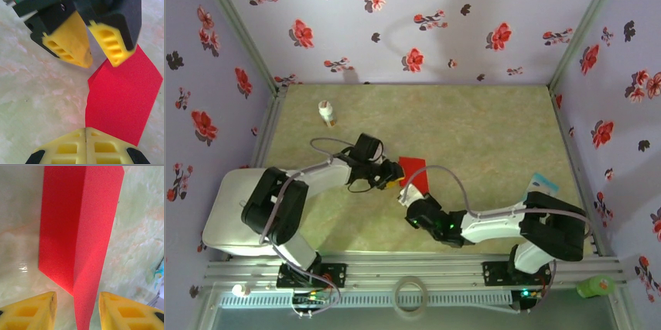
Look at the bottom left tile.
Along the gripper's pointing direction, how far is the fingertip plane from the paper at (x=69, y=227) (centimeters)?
1.7 centimeters

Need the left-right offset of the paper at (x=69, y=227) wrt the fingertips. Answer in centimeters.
0.6 centimeters left

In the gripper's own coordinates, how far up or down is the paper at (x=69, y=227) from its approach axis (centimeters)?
4.0 centimeters up

